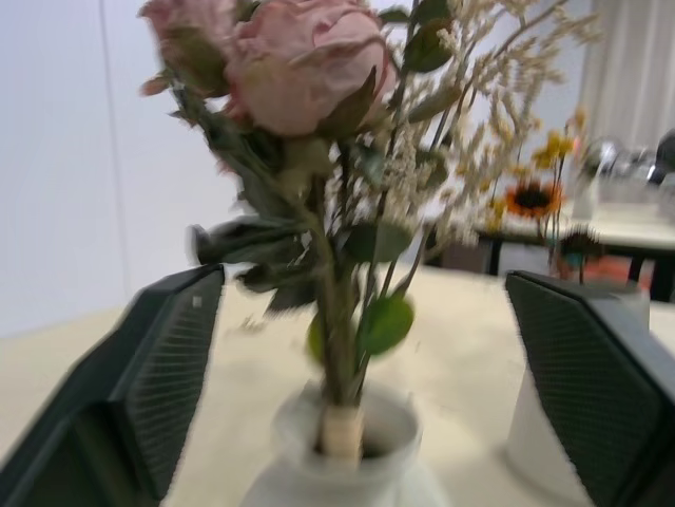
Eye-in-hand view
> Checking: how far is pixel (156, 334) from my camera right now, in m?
~0.065 m
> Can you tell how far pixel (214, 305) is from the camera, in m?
~0.095 m
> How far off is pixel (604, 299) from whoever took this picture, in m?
~0.074 m
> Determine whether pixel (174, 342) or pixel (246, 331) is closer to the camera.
pixel (174, 342)
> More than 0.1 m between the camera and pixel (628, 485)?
no
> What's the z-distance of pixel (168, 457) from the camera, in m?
~0.069 m
